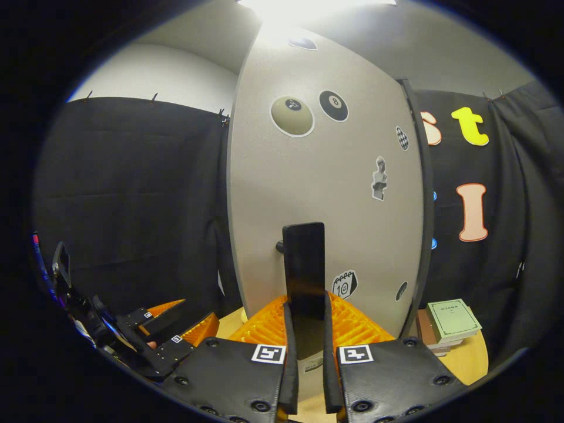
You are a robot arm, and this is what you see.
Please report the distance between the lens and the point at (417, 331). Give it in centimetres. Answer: The point at (417, 331) sits about 38.5 cm away.
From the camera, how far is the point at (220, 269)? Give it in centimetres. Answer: About 107.3 cm from the camera.
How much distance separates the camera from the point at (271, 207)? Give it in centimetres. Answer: The point at (271, 207) sits about 15.4 cm away.
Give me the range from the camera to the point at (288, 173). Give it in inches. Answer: Roughly 6.4 in from the viewpoint.
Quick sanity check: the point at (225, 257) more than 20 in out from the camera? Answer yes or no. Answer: yes
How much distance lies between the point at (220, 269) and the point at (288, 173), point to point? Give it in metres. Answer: My estimate is 1.087 m.
